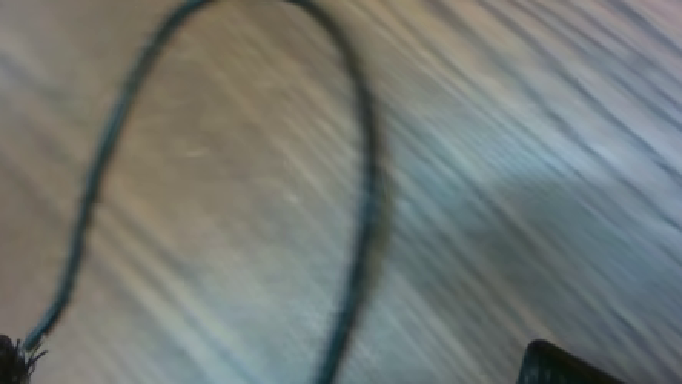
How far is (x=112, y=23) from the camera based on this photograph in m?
0.20

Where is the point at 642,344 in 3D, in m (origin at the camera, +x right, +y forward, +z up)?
(0.077, 0.138, -0.039)

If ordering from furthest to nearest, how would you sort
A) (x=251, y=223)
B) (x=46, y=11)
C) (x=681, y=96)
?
(x=46, y=11) > (x=251, y=223) > (x=681, y=96)

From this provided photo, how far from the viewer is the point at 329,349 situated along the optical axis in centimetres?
16.2

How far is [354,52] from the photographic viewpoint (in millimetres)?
167

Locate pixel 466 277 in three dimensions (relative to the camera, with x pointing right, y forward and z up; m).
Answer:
(0.036, 0.152, -0.025)

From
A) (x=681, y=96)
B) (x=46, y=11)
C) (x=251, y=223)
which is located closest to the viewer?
(x=681, y=96)

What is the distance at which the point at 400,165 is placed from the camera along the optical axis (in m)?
0.16

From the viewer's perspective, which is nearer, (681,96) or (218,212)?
(681,96)

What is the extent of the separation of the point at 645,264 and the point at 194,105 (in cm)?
15.1

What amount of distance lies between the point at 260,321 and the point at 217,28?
11.0 centimetres

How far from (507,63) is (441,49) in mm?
20

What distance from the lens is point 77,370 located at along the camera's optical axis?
0.633ft

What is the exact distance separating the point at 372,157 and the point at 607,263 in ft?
0.23

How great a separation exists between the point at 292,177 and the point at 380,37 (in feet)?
0.18

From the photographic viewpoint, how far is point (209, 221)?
0.18 metres

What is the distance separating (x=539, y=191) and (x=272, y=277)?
3.43 inches

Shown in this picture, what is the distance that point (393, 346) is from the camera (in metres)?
0.16

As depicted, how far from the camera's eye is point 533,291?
0.481 ft

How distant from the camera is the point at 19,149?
0.696ft

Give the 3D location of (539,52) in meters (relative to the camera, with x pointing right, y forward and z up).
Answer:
(0.057, 0.151, 0.040)

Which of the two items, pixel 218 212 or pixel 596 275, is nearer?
pixel 596 275

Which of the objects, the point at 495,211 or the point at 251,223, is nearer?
the point at 495,211
